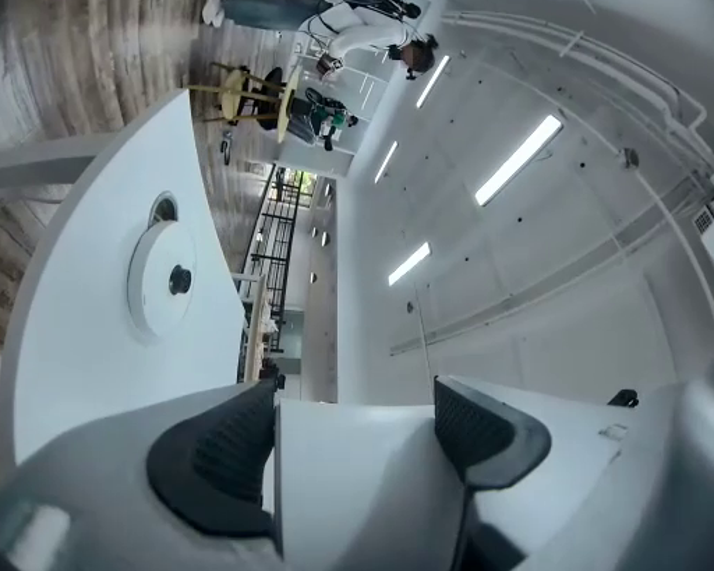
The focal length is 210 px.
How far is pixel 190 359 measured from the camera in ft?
0.979

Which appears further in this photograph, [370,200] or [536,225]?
[370,200]

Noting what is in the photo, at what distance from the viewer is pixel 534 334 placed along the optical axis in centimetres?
185.7

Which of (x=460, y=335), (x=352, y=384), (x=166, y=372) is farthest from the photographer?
(x=352, y=384)

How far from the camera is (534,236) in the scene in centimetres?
205.8

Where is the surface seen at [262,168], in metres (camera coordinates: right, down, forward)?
(-1.641, -2.047, 3.183)

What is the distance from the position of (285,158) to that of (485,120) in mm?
5116

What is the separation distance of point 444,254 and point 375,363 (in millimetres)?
2637

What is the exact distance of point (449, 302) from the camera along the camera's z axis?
3.337 meters

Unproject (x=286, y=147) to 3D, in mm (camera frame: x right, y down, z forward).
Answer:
(-1945, -3834, 5006)

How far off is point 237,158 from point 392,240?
13.198 ft

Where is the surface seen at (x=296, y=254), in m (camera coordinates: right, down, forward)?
(-1.754, -0.887, 5.889)

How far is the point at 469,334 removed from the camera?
2718mm

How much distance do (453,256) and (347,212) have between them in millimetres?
3320

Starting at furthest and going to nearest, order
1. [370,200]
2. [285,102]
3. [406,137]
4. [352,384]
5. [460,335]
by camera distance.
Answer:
[370,200] → [406,137] → [352,384] → [460,335] → [285,102]

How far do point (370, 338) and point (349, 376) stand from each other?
0.939 m

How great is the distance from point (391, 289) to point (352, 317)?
118.1 centimetres

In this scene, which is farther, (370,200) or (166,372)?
(370,200)

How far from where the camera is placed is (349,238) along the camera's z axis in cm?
535.9

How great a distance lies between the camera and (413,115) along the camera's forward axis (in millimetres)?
4192

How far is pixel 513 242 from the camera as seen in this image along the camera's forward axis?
2342 mm

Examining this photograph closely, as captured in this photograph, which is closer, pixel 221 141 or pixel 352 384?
pixel 221 141

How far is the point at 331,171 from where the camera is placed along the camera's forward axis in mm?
5783
